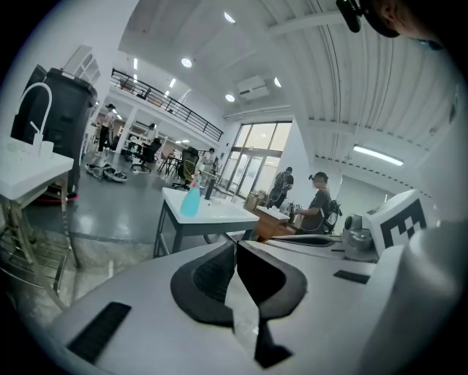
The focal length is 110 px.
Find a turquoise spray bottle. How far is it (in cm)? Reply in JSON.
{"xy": [189, 207], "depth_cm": 47.1}
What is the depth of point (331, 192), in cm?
293.7
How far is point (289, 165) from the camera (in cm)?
393.1
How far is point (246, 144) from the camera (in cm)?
579.5
